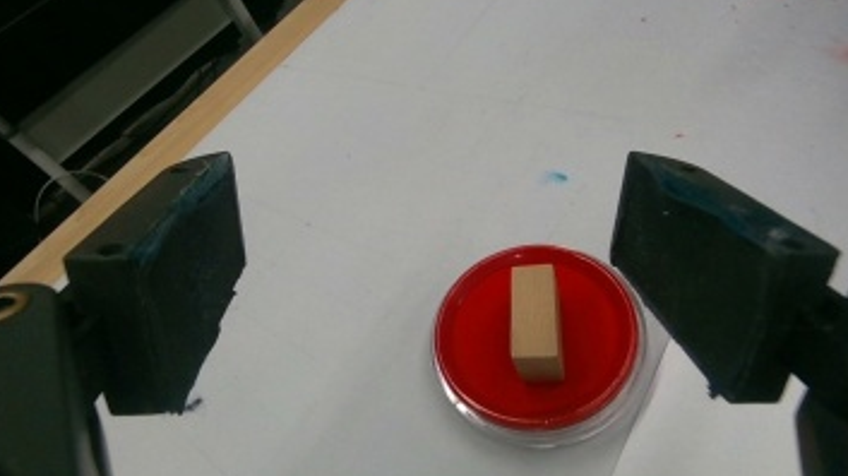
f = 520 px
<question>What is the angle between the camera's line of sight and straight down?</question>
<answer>42 degrees</answer>
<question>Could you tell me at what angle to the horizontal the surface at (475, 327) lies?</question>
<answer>2 degrees</answer>
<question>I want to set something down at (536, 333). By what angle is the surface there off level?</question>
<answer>2 degrees</answer>
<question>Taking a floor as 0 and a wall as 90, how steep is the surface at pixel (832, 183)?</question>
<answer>0 degrees</answer>
